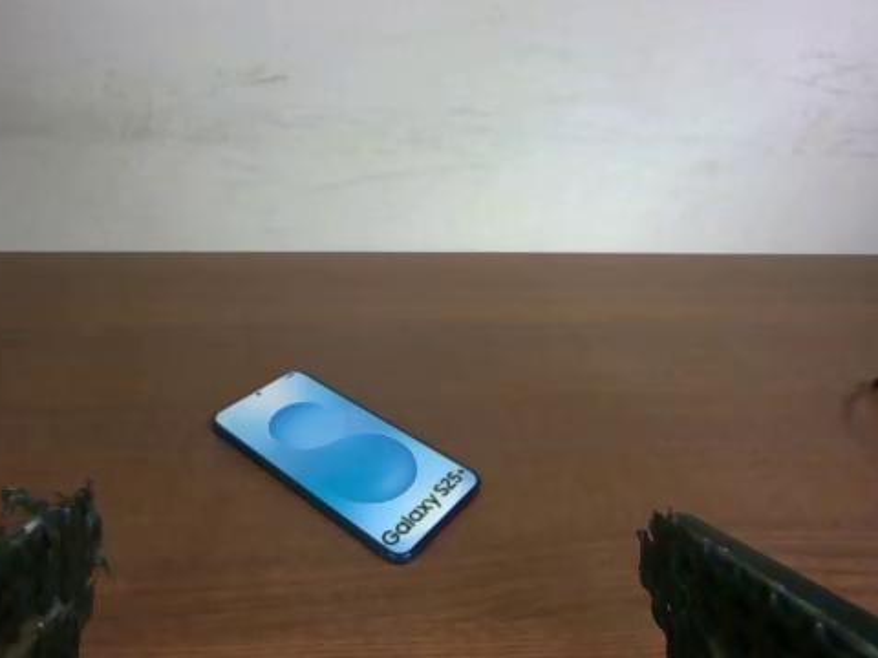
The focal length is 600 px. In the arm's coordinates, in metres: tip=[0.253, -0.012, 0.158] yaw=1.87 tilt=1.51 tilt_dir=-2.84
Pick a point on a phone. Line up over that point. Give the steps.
Phone: pixel (372, 476)
Where the gripper would land: below the picture
Offset right in the picture: about -0.003 m
Offset up in the picture: about 0.185 m
Picture right, in the arm's axes = (cos(yaw), sin(yaw)) = (cos(1.87), sin(1.87)) = (-0.295, 0.956)
Picture up, in the arm's axes = (-sin(yaw), cos(yaw)) = (-0.956, -0.295)
Move = offset right * picture right + offset up * picture up = -0.003 * (-0.295, 0.956) + 0.185 * (-0.956, -0.295) = (-0.176, -0.057) m
New position = tip + move = (0.253, -0.012) + (-0.176, -0.057) = (0.077, -0.069) m
Distance to move = sqrt((-0.176)^2 + (-0.057)^2) = 0.185 m
Lined up before moving (within 0.02 m)? 0.185 >= 0.02, so no
